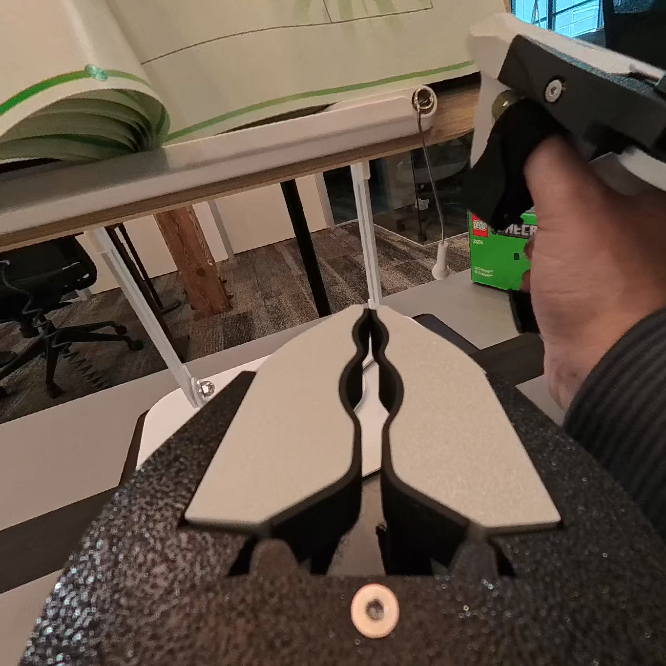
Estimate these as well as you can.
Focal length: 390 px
Query: For this photo, is the spot at pixel (480,490) or the green set box at (500,249) closer to the camera? Return JSON.
Result: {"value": "spot at pixel (480,490)"}
Query: Estimate, in the real 3D scene, the distance from the white stand at (186,168) to the green set box at (500,249). I need it in m. Return JSON.
Result: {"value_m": 0.270}
Query: how far the spot at pixel (196,365) from the spot at pixel (633,18)
I need it in m. Return JSON.
Result: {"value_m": 1.215}
Query: How far from the camera would you say the white stand at (186,168) is (m)? Return JSON.
Result: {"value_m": 0.170}
Query: How far does the spot at pixel (396,28) sit from the spot at pixel (373,382) (m)? Return JSON.
Result: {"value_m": 0.201}
Query: Find the depth of the spot at pixel (396,28). I need it in m. Return JSON.
Result: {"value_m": 0.190}
Query: Which lies at a shorter distance from the camera: the spot at pixel (10,45) or the spot at pixel (196,365)? Return JSON.
Result: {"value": "spot at pixel (10,45)"}
